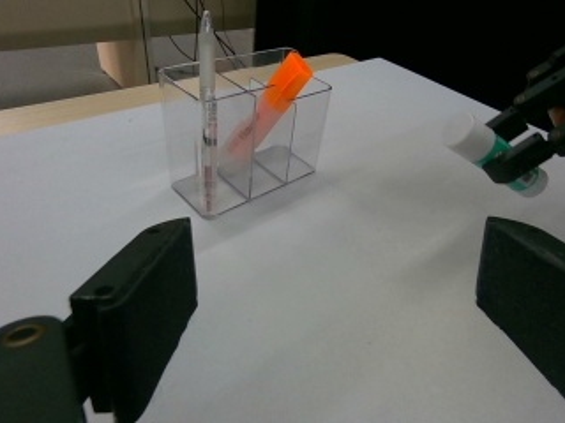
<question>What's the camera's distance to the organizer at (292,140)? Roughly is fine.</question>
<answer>Roughly 13 in from the viewpoint.</answer>
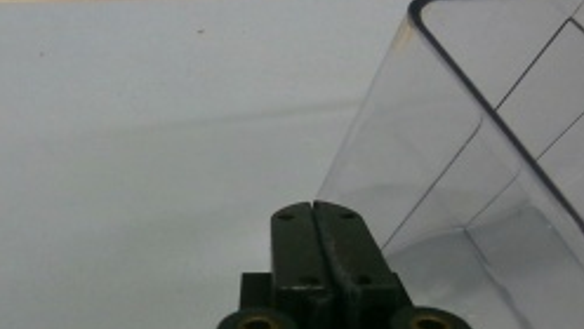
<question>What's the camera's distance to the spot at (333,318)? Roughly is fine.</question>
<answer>Roughly 3 in from the viewpoint.</answer>
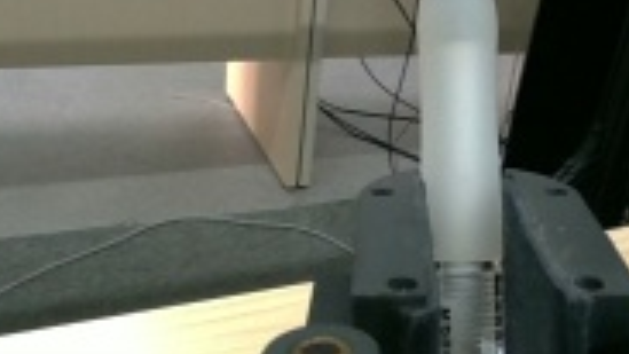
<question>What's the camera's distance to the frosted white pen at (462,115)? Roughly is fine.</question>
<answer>Roughly 4 in from the viewpoint.</answer>
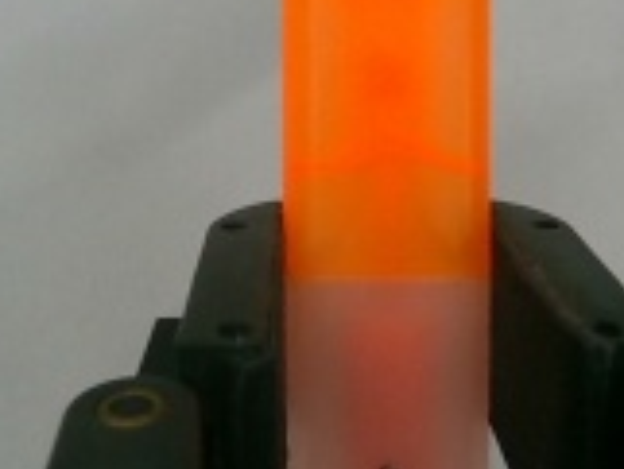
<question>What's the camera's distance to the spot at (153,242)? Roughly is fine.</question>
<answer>Roughly 6 in from the viewpoint.</answer>
